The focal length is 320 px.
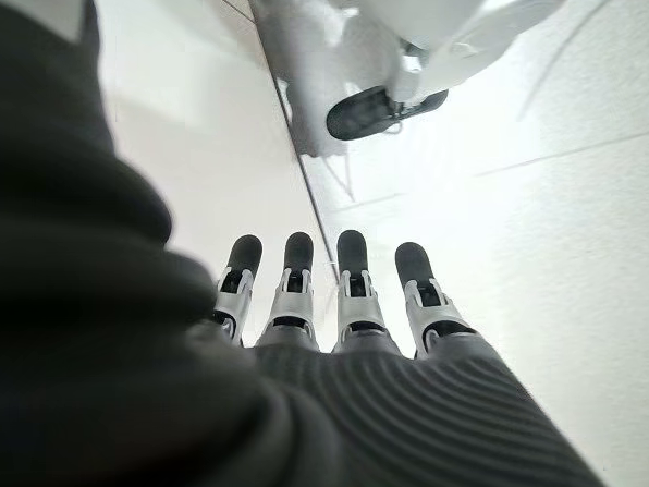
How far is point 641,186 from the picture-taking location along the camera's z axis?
0.474 meters

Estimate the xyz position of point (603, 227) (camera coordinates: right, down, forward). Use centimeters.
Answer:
(39.9, -2.3, 49.7)

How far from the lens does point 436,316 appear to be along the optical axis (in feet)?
0.314

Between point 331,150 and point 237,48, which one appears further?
point 331,150

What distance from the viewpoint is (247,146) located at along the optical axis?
34.1 centimetres

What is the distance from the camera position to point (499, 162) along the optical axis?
501 mm

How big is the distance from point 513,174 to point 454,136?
101 mm

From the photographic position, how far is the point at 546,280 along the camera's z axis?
0.533m

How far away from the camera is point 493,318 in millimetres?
564

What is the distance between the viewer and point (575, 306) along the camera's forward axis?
535 millimetres

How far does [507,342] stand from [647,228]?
0.828 ft

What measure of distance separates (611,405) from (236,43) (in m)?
0.788

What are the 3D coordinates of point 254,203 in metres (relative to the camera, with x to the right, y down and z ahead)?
(-0.072, -0.041, 0.327)

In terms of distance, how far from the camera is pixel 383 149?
525mm

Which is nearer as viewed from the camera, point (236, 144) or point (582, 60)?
point (236, 144)

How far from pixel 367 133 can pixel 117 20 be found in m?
0.373

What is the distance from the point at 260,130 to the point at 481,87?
322 mm

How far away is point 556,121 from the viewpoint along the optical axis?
474 mm

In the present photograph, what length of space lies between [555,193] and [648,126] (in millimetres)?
131

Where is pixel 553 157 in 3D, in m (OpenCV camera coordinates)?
(0.321, -0.121, 0.487)

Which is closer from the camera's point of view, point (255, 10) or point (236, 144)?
point (236, 144)
